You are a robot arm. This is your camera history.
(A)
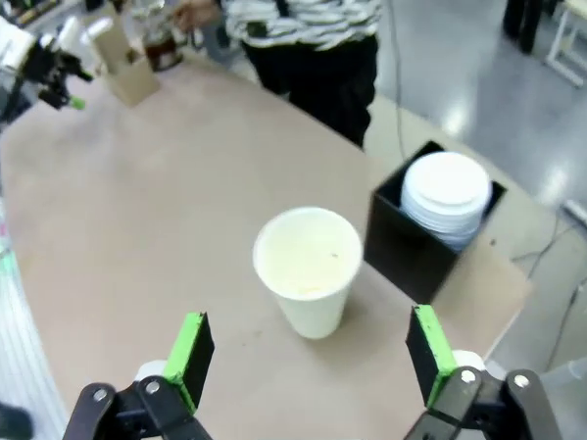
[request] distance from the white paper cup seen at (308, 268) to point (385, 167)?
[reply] That's roughly 263 millimeters.
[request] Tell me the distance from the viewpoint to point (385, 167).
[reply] About 552 millimeters from the camera.
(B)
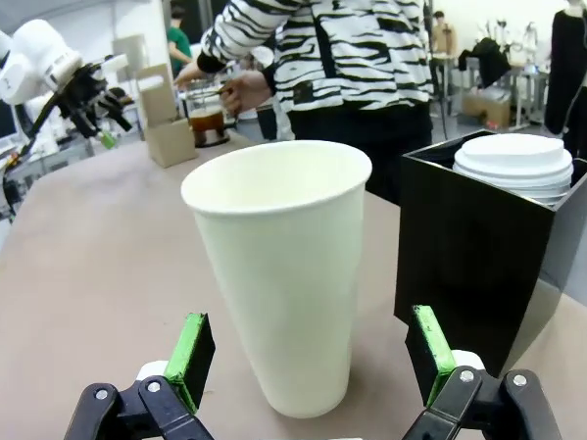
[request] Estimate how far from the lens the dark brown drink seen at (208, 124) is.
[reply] Somewhere near 835 millimeters.
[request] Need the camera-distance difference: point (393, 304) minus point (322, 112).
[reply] Estimated -329 millimeters.
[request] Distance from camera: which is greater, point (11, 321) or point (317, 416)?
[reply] Point (11, 321) is further away.
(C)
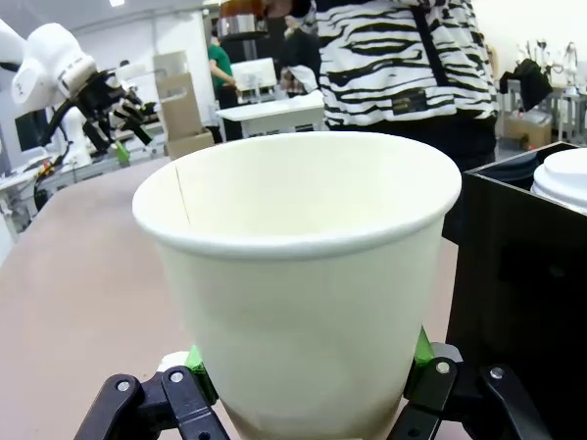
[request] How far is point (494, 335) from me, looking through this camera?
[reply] It's about 146 millimeters away.
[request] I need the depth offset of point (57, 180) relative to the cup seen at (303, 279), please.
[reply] 1862 millimeters, approximately.
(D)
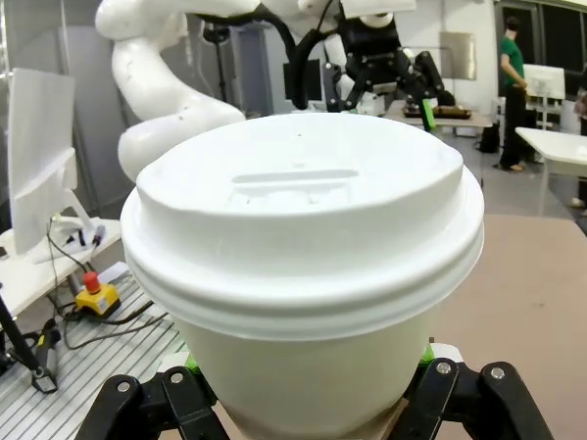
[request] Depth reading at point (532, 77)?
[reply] About 3519 millimeters from the camera.
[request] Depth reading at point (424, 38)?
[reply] Its depth is about 4961 millimeters.
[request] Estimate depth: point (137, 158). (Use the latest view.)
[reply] Looks like 539 millimeters.
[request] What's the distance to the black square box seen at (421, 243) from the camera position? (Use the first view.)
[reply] I'd say 340 millimeters.
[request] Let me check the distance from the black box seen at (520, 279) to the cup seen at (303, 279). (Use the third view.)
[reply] Somewhere around 116 millimeters.
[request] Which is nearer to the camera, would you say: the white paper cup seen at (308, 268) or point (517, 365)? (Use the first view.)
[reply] The white paper cup seen at (308, 268), by the look of it.
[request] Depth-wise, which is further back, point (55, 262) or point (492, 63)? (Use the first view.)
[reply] The more distant is point (492, 63).
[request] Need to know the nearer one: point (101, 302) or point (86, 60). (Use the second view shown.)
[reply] Point (101, 302) sits closer.
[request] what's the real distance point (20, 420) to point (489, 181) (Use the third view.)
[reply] ~346 millimeters
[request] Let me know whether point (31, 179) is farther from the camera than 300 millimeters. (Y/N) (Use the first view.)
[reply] Y
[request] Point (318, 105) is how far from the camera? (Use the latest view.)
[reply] It's about 2700 millimeters away.
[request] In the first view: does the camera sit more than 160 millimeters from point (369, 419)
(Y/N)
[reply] Y
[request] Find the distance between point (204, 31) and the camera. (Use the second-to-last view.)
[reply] Somewhere near 5521 millimeters.
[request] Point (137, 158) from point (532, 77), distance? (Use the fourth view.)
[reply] Straight line: 4740 millimeters.
